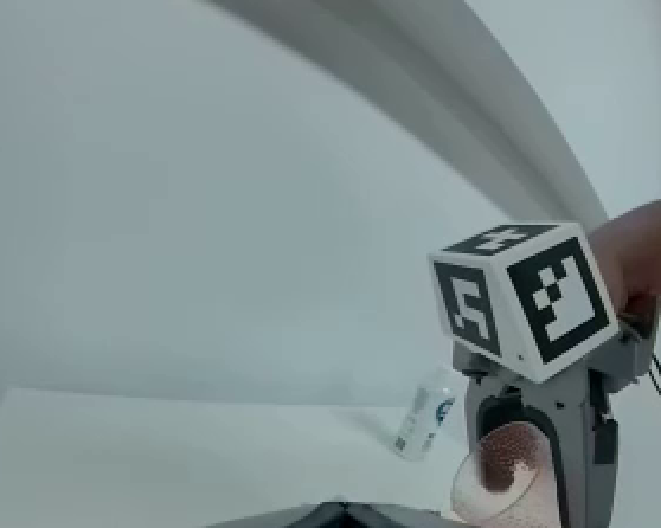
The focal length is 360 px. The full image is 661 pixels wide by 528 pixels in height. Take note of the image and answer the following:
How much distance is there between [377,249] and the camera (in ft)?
2.302

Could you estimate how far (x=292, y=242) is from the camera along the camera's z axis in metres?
0.602

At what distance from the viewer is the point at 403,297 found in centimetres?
76.8

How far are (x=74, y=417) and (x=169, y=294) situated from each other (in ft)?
0.710

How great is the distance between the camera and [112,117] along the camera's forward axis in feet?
1.409

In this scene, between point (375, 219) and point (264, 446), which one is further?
point (375, 219)

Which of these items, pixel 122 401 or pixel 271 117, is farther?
pixel 271 117

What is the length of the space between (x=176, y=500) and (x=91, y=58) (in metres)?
0.545

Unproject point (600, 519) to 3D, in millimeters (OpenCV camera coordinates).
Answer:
(165, 147, 148)

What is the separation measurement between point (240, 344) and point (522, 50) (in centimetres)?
73.4

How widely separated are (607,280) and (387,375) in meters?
0.633

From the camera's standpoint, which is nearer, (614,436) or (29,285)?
(614,436)

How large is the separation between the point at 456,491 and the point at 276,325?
1.462 ft

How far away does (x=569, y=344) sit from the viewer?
163 millimetres

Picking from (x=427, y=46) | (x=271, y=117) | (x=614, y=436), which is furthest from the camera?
(x=427, y=46)

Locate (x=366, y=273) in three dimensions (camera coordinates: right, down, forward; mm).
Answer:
(69, 18, 697)

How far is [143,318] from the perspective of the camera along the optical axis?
49.2cm

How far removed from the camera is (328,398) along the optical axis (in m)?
0.707

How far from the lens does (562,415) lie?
17.4 cm

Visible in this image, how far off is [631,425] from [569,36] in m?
2.165

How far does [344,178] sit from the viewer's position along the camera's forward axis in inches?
24.92

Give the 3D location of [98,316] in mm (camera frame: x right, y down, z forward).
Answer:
(-331, 64, 456)

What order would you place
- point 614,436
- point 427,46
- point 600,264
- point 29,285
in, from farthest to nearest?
point 427,46, point 29,285, point 600,264, point 614,436
